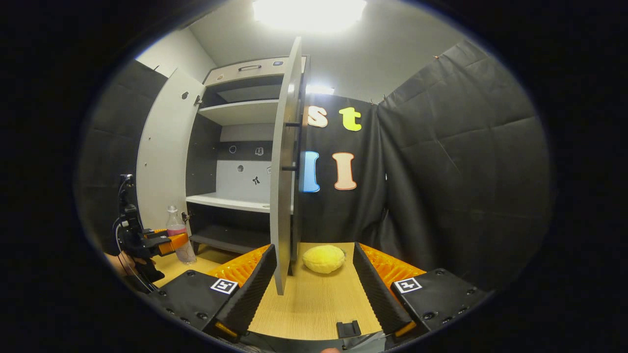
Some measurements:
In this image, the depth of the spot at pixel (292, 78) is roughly 0.290m.
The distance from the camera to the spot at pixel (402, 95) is 0.836m.
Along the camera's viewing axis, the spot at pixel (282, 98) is 0.269m out.
